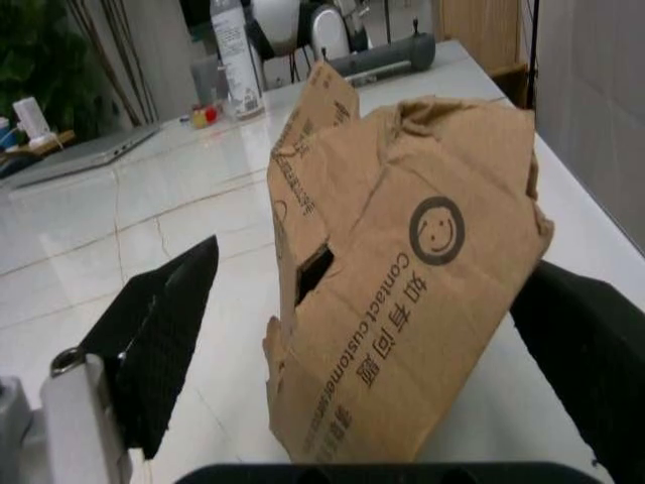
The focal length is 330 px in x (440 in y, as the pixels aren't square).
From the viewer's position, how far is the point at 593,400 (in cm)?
7.9

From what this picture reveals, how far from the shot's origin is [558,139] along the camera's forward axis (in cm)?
146.2

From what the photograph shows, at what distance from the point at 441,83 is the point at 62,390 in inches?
18.99

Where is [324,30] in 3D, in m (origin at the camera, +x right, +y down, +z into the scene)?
(0.008, -0.414, 0.832)

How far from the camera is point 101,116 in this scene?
274.5cm

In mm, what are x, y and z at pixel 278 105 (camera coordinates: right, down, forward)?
(-79, -199, 614)

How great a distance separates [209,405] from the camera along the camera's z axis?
0.16 metres

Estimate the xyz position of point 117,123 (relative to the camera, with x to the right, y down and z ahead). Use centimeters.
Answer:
(-173.4, -78.5, 275.2)

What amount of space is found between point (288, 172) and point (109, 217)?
0.38 m

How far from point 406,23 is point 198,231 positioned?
2084mm

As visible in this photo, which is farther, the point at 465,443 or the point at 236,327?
the point at 236,327

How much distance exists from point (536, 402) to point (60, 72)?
3.02m

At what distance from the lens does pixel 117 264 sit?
296 mm

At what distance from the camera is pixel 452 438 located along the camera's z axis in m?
0.12

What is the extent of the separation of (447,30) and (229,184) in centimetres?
177.1

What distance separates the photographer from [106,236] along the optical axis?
0.35m

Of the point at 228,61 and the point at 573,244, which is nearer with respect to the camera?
the point at 573,244

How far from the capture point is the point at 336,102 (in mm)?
224

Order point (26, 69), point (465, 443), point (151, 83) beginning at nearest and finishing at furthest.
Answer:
point (465, 443) < point (26, 69) < point (151, 83)

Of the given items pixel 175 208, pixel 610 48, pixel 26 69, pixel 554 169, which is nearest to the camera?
pixel 554 169

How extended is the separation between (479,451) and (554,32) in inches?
71.48

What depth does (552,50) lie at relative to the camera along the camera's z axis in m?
1.46

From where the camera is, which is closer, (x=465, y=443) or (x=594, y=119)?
(x=465, y=443)
